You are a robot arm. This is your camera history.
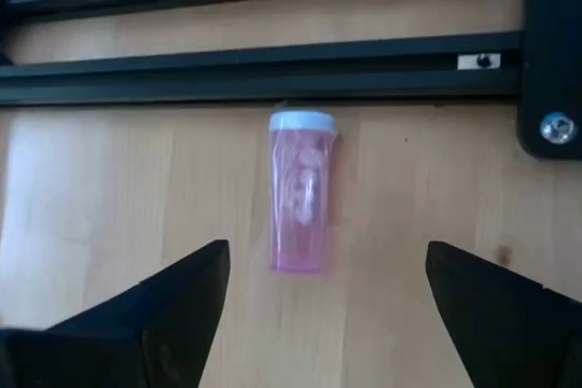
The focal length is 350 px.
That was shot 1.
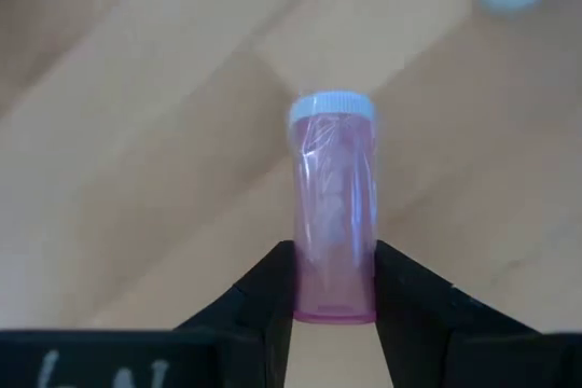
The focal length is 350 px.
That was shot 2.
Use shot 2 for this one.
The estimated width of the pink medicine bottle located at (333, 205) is 2.3cm.
